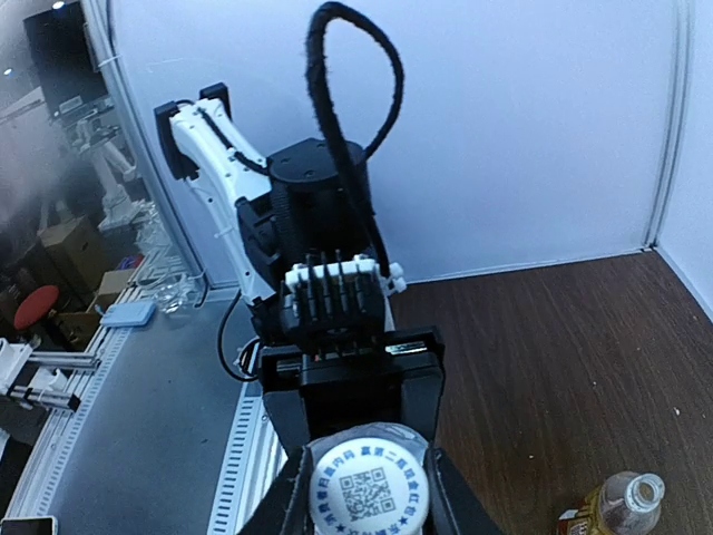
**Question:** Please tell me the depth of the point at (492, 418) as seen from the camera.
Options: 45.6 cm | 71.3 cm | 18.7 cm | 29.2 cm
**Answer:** 45.6 cm

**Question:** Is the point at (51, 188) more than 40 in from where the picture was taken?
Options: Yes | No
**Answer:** Yes

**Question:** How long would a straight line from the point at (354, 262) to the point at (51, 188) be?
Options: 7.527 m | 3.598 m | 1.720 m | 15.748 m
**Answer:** 3.598 m

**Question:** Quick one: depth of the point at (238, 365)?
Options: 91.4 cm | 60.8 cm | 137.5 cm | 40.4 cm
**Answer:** 60.8 cm

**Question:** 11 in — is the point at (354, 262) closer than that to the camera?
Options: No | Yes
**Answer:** Yes

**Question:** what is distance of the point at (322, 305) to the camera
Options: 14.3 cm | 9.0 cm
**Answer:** 14.3 cm

